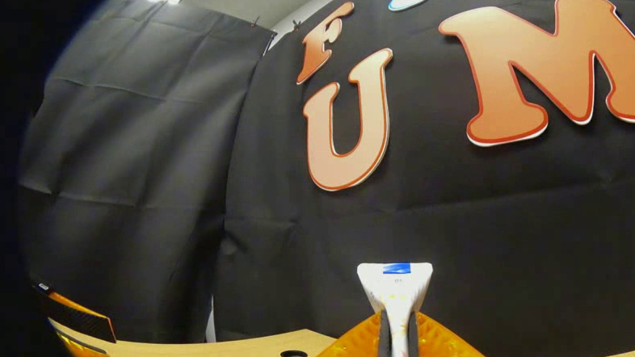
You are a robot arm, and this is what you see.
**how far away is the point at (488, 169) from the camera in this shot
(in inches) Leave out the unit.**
11.4

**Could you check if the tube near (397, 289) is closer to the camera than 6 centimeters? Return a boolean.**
False

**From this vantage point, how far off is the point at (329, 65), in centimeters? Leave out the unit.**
66.9

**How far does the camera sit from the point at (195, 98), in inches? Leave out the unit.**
33.1

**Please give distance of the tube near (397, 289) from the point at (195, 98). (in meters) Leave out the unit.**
0.968

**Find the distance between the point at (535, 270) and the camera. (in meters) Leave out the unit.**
0.215

